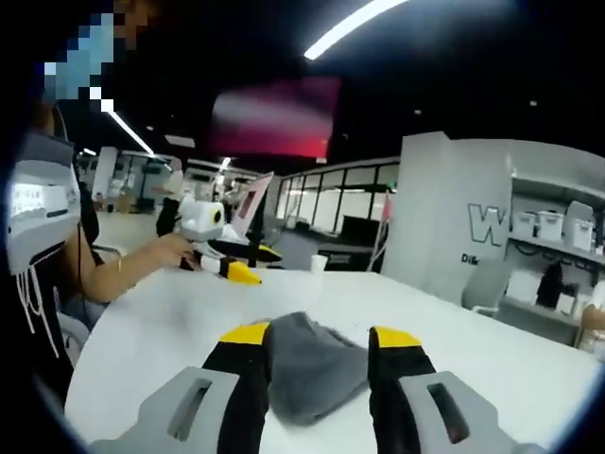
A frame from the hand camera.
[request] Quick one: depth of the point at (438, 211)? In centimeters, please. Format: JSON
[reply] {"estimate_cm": 229.1}
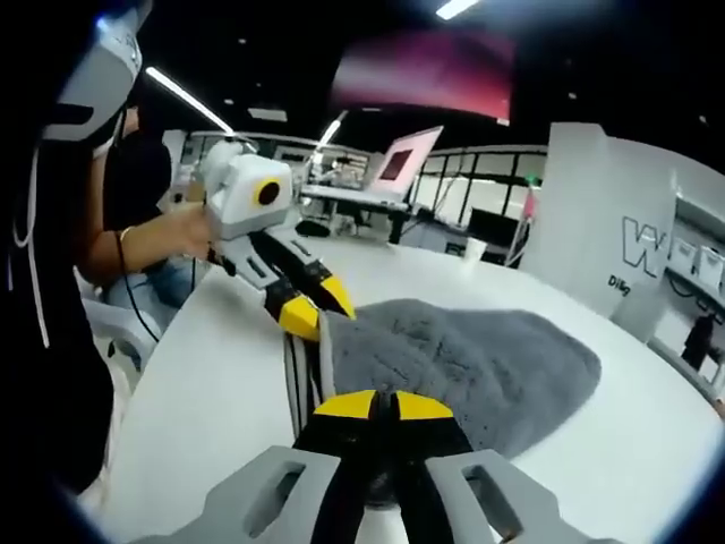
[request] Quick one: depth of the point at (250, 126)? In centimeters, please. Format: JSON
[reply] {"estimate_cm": 432.2}
